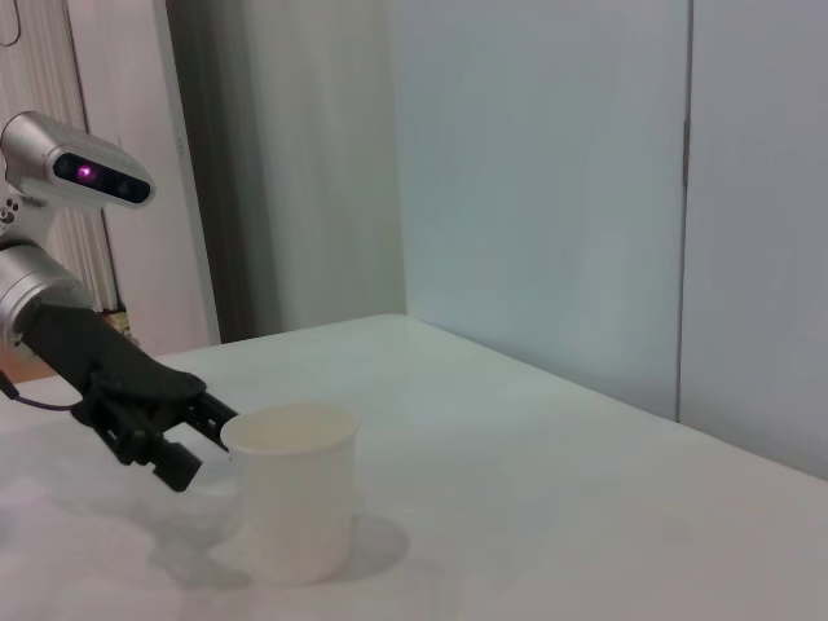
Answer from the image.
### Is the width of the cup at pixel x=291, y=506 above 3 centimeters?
yes

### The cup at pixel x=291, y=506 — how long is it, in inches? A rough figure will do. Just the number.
4

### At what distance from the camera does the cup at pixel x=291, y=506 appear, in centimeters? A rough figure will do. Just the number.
41

